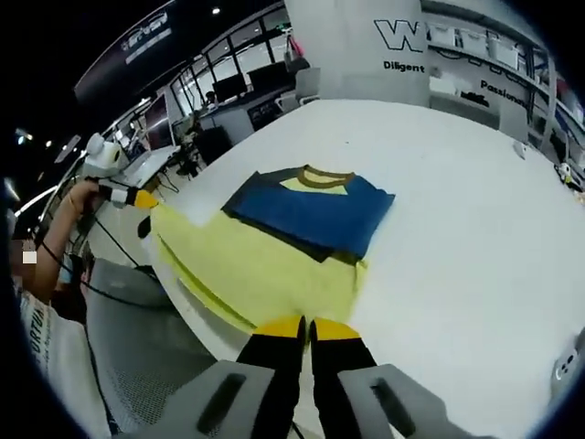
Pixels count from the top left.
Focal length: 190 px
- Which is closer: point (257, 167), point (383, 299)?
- point (383, 299)
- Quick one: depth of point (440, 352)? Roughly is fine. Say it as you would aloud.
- sixteen centimetres
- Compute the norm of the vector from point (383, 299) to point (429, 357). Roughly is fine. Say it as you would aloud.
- ten centimetres
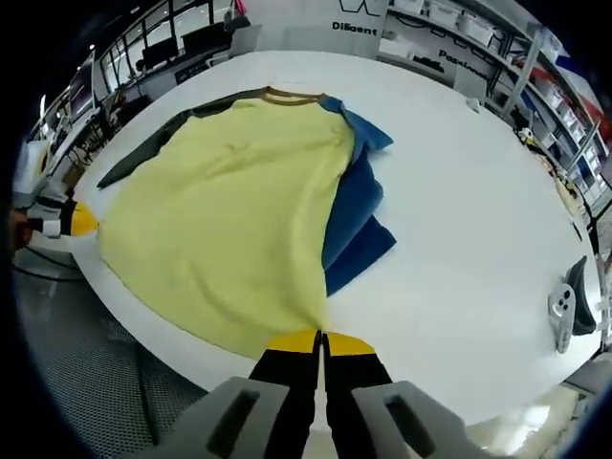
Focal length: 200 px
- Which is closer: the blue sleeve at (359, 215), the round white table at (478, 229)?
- the blue sleeve
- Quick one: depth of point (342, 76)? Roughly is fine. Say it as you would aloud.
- forty-two centimetres
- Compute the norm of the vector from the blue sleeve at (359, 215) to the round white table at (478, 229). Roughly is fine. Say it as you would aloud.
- eighteen centimetres
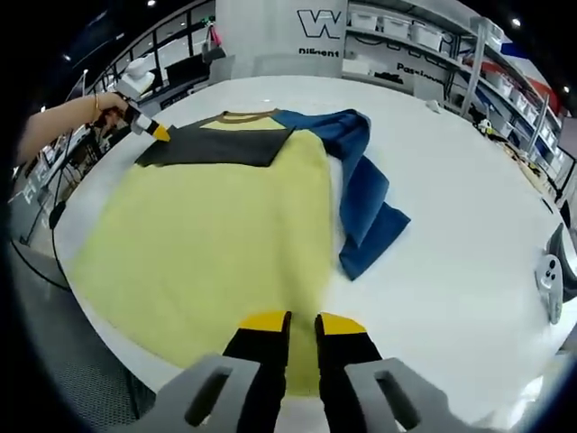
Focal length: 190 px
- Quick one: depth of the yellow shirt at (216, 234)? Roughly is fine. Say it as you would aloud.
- sixteen centimetres
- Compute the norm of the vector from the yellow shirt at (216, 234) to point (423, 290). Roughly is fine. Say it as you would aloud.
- eighteen centimetres
